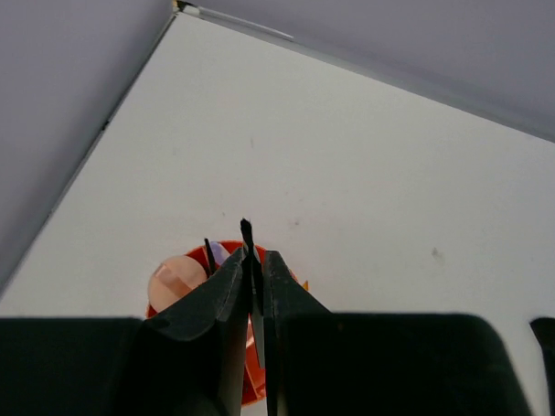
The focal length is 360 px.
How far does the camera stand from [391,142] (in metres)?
0.538

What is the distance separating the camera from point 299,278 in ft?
1.437

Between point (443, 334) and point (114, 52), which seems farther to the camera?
point (114, 52)

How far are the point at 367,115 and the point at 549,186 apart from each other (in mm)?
297

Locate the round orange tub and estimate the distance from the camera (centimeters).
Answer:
(250,389), 30.1 centimeters

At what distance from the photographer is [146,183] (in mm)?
461

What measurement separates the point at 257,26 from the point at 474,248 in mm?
490

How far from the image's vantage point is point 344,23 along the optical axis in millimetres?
566

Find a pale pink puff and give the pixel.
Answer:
[172,279]

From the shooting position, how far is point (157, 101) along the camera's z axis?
513 mm

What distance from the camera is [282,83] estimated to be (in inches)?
21.86

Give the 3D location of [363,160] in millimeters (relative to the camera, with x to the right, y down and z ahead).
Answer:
(124, -68, 518)

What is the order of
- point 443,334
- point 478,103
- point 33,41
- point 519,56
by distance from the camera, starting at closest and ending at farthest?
point 443,334 → point 33,41 → point 519,56 → point 478,103

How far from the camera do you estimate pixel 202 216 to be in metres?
0.453

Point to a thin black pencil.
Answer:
(246,236)

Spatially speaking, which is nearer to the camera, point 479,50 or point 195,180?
point 195,180

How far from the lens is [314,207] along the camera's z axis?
0.479 meters

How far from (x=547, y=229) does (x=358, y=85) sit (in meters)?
0.348

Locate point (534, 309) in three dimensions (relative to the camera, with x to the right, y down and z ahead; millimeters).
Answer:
(334, 132, 462)

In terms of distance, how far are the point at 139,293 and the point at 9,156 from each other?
213 mm
